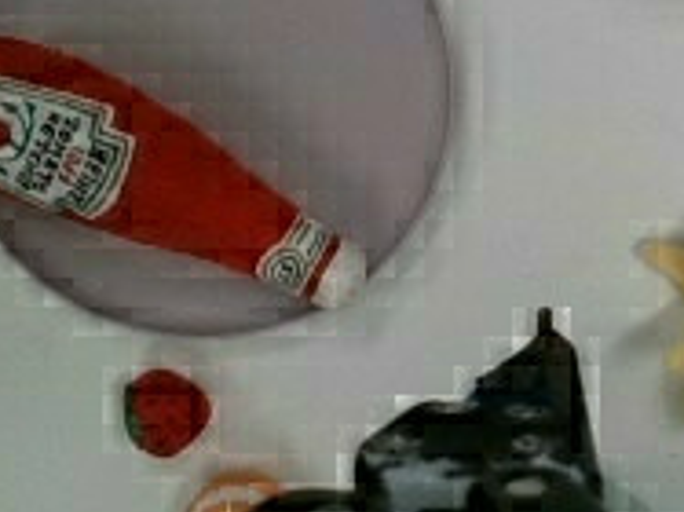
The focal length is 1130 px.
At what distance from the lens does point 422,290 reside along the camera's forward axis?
1.884 ft

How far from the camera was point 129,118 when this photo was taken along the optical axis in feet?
1.809

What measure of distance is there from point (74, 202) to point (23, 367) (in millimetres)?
105

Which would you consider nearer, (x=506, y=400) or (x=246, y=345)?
(x=506, y=400)

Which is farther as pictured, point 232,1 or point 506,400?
point 232,1

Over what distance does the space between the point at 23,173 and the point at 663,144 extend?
31.0cm

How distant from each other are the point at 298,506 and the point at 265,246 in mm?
446

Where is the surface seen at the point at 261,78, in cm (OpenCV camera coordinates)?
(-4.1, -9.0, 58.0)

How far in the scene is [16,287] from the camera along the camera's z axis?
612 mm

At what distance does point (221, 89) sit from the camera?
1.920 feet

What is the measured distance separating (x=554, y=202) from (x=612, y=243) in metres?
0.036

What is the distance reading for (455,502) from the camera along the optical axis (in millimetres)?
111

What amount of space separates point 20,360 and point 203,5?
20.3 centimetres

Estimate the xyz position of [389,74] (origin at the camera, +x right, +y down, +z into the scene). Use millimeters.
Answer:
(23, -91, 569)

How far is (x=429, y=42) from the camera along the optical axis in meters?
0.567

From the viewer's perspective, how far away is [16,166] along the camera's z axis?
553 millimetres

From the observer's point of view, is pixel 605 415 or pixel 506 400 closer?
pixel 506 400

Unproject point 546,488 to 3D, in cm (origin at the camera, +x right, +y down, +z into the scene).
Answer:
(2.0, 2.3, 11.1)

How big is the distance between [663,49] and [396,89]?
13.9 centimetres

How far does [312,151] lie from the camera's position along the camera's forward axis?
576 millimetres

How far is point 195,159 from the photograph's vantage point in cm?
55.4
